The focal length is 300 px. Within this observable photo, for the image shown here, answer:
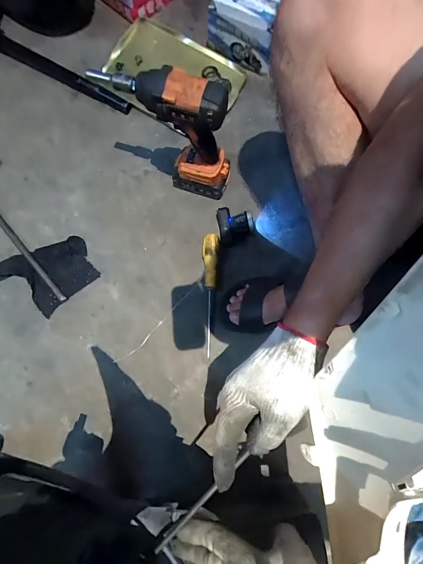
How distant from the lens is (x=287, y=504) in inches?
16.92

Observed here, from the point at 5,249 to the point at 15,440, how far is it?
0.371 m

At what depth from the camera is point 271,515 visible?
421mm

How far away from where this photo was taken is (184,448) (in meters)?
0.547

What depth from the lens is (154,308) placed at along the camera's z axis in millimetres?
610

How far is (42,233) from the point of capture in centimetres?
63.1

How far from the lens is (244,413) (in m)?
0.264

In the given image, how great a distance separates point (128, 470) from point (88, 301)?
32.1cm

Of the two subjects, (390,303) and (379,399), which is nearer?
(390,303)

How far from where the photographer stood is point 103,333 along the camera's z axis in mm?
593

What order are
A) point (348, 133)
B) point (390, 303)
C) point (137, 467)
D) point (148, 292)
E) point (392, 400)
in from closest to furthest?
point (390, 303), point (392, 400), point (348, 133), point (137, 467), point (148, 292)

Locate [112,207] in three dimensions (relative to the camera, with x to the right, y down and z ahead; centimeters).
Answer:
(-21.7, -16.2, 65.4)

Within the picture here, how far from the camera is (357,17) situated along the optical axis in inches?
11.22

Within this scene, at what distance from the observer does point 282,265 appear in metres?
0.596

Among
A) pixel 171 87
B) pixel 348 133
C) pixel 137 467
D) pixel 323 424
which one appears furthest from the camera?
pixel 137 467

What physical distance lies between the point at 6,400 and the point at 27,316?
0.521 feet

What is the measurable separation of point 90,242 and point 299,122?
0.461 meters

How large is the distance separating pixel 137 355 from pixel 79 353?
4.56 inches

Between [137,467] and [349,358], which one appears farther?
[137,467]

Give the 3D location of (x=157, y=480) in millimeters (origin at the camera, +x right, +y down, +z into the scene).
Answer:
(-94, 345, 523)

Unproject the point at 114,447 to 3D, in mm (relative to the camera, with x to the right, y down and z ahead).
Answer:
(-178, 303, 551)

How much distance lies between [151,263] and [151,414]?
0.291m

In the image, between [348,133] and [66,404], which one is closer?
[348,133]
